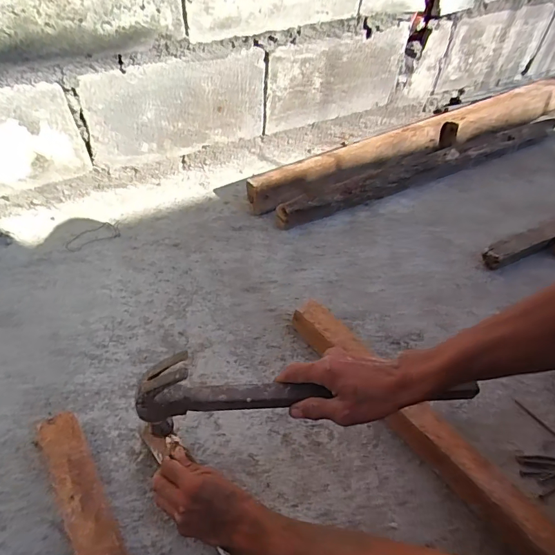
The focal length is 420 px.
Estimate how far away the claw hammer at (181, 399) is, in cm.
43.0
